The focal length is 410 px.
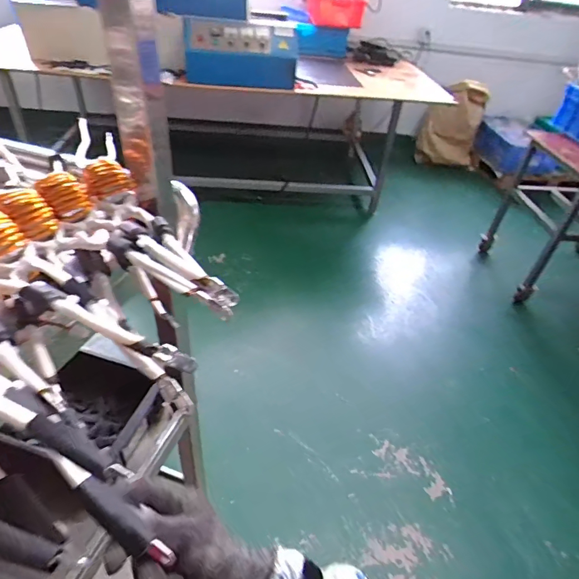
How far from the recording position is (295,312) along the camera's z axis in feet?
6.08

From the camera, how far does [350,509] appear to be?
1.18 m

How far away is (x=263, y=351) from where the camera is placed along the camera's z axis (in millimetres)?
1851

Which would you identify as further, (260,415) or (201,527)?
(260,415)

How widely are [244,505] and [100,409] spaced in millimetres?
743

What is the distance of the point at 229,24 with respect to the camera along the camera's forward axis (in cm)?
178.0

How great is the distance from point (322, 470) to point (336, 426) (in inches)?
5.95

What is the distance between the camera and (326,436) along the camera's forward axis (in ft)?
4.35

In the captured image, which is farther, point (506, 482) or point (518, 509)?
point (506, 482)

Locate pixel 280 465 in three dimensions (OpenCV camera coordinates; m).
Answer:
(-0.027, 0.546, 1.285)

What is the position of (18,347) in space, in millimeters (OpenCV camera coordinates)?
(-216, 46, 329)

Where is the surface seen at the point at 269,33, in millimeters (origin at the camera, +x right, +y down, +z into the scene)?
(-86, -1088, 1753)

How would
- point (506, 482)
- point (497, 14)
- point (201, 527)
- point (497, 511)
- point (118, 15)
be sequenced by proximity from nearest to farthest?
point (201, 527)
point (497, 511)
point (506, 482)
point (118, 15)
point (497, 14)

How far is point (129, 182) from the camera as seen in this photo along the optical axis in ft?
1.66

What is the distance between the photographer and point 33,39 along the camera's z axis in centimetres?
176.4

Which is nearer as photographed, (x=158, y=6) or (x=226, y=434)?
(x=226, y=434)

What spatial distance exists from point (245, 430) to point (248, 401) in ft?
0.30

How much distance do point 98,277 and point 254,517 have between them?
1142 mm

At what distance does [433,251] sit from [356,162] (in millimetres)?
971

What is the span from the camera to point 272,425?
132.8cm

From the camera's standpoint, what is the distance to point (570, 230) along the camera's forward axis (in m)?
1.71

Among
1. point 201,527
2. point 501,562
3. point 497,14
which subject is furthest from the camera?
point 497,14

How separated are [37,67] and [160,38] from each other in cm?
55.9
